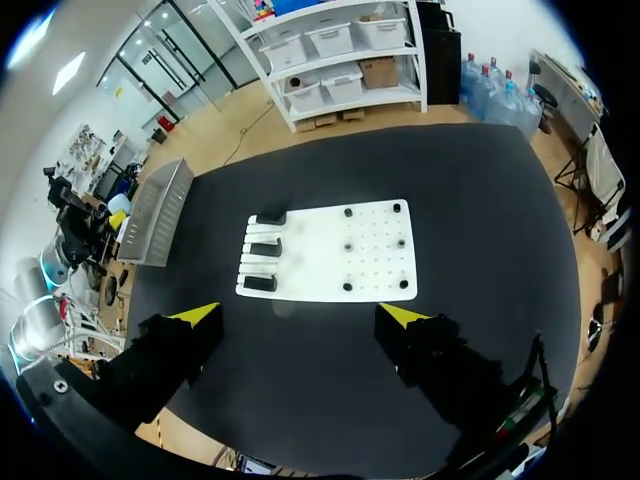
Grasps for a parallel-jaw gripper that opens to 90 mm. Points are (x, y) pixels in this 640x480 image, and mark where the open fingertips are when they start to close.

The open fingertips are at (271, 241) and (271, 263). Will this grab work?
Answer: Yes

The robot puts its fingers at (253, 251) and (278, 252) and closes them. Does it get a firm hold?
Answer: No

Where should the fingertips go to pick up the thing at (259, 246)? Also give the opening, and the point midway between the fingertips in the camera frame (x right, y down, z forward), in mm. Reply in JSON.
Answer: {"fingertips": [[269, 264], [271, 240]], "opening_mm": 43, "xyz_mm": [-62, 32, 358]}

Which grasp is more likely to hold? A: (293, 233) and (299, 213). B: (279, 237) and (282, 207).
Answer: B

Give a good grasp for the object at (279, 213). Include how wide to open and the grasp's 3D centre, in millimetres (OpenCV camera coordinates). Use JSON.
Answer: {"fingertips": [[267, 238], [285, 206]], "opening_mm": 69, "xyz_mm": [-56, -21, 384]}

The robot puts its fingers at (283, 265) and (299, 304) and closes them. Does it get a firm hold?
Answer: No

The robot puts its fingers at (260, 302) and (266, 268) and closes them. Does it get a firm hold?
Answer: Yes

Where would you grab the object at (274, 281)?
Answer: [[262, 297], [265, 273]]

